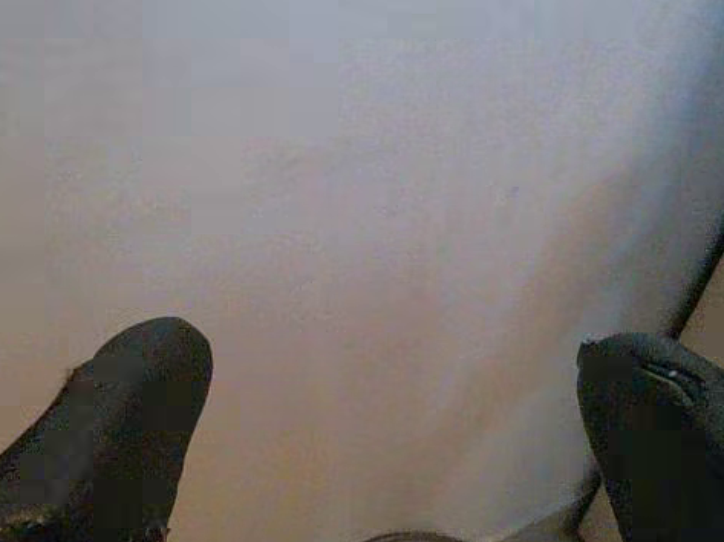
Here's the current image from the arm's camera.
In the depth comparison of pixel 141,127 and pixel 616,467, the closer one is pixel 616,467.
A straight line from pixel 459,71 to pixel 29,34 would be 0.20 m long.
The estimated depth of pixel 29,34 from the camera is 0.22 m.
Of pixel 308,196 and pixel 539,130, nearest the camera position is pixel 308,196.
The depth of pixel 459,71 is 0.33 m.
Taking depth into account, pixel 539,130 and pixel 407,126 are 0.10 m apart.
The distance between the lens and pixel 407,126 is 0.33 m.
